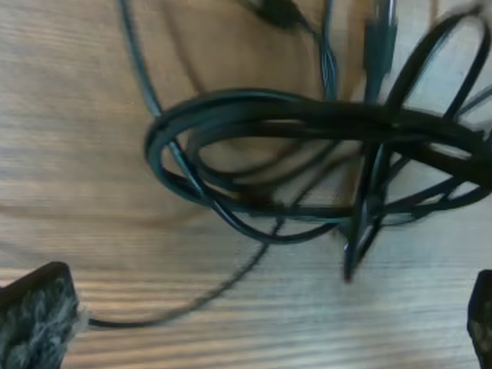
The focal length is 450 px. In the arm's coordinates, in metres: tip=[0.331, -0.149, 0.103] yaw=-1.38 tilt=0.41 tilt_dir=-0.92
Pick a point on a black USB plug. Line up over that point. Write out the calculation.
Black USB plug: at (266, 0)
Where the gripper would land: (181, 139)
Error right in the picture ≈ 0.039 m
Error up in the picture ≈ 0.059 m
Picture right, in the arm's axes = (cos(yaw), sin(yaw)) = (cos(-1.38), sin(-1.38)) = (0.190, -0.982)
Picture up, in the arm's axes = (-sin(yaw), cos(yaw)) = (0.982, 0.190)
Move = error right × picture right + error up × picture up = 0.039 × (0.190, -0.982) + 0.059 × (0.982, 0.190) = (0.065, -0.027) m
Goal = tip + move = (0.331, -0.149) + (0.065, -0.027) = (0.396, -0.176) m
Distance to move = √(0.065² + (-0.027)²) = 0.070 m
Lined up to begin with (within 0.02 m)? 0.070 ≥ 0.02, so no
